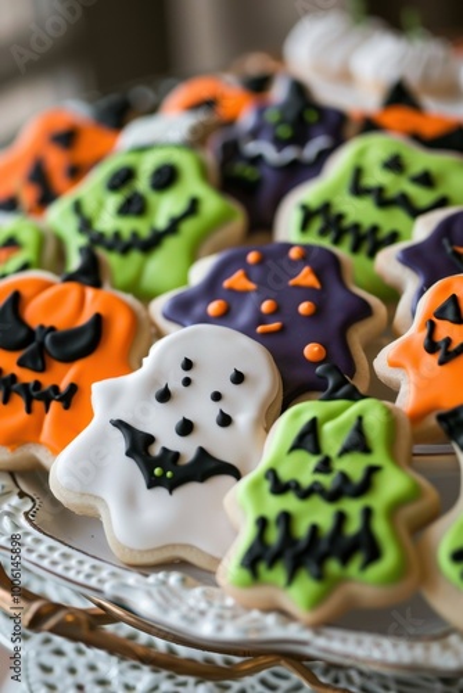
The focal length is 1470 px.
Input: The decorated halloween cookie near x=329, y=509 less wide than 10 cm?
Output: Yep.
Input: What would you say the width of the green icing near x=319, y=507 is? In centimetres, please.
Output: 6.8
Input: Sanity check: how long is the ghost-shaped cookie near x=172, y=446 really? In centimetres, please.
Output: 8.5
